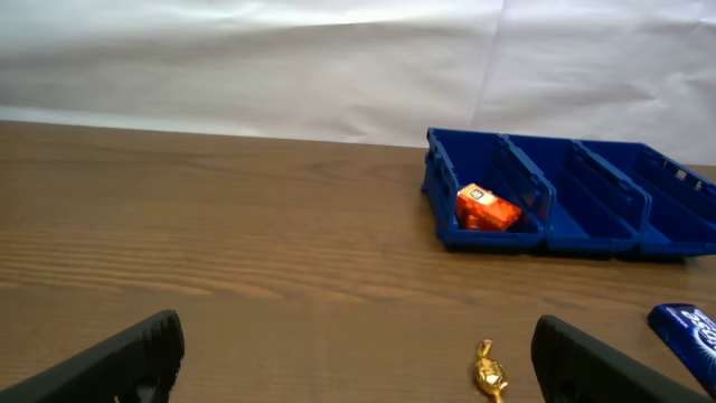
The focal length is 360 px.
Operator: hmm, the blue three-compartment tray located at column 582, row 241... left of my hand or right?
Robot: right
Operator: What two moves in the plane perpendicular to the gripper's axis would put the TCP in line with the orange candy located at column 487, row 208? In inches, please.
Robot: The in-plane displacement from the gripper axis to the orange candy located at column 487, row 208 amounts to 5.0 inches to the right and 4.1 inches down.
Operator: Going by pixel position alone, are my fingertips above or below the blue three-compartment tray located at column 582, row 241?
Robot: In the frame, the fingertips are below the blue three-compartment tray located at column 582, row 241.
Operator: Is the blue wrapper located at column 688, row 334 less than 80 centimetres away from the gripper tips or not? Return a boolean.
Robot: True
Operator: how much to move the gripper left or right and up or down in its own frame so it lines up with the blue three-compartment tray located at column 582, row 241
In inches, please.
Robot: You'd move 8.7 inches to the right and 5.0 inches down.
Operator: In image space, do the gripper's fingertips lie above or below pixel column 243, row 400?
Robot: The gripper's fingertips appear above pixel column 243, row 400 in the frame.
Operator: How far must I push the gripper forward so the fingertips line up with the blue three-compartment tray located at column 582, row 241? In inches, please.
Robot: 10.1 inches ahead.
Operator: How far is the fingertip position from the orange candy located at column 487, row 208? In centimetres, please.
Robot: About 32.3 centimetres.
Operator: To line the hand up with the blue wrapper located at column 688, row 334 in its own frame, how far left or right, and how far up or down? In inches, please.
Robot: The sideways and vertical offset from the gripper's axis to the blue wrapper located at column 688, row 334 is 10.3 inches to the right and 5.8 inches down.
